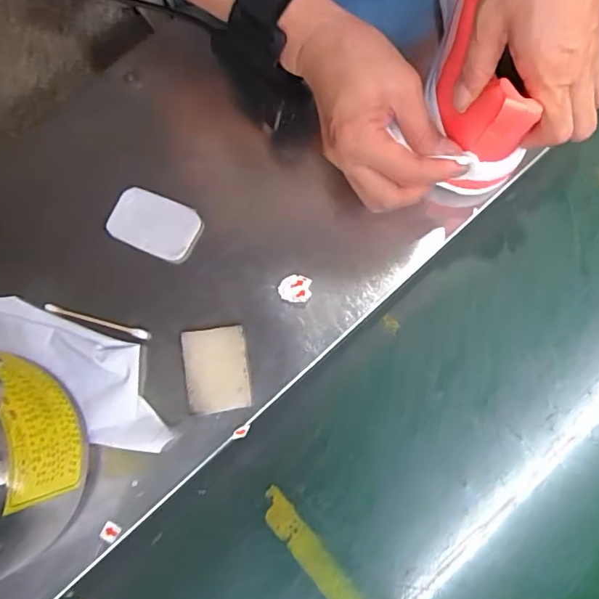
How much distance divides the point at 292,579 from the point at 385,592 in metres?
0.06

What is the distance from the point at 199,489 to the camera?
379mm

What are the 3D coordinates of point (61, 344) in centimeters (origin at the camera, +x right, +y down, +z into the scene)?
(-15.3, 2.9, 37.0)

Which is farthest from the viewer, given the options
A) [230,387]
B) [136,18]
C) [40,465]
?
[136,18]

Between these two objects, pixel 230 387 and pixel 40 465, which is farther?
pixel 230 387

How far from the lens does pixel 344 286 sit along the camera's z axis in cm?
36.8

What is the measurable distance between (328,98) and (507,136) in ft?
0.34

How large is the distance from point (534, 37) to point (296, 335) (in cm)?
22.6

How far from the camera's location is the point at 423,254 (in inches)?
14.66

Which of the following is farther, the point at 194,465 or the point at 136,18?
the point at 136,18

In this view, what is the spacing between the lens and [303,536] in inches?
14.56

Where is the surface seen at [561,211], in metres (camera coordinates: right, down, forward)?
(0.202, -0.068, 0.389)

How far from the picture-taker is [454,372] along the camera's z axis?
38.0cm

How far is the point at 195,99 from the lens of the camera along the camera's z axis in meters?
0.44

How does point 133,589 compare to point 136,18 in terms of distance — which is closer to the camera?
point 133,589

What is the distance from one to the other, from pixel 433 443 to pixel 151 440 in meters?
0.19

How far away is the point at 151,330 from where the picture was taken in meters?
0.38

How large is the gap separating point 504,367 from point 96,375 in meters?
0.28

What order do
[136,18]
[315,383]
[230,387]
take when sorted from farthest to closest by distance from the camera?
[136,18]
[315,383]
[230,387]

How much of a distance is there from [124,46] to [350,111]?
113.8cm

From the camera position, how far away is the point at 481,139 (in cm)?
29.8

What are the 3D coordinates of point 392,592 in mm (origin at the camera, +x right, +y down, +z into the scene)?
(63, 196, 358)

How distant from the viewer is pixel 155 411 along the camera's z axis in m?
0.36
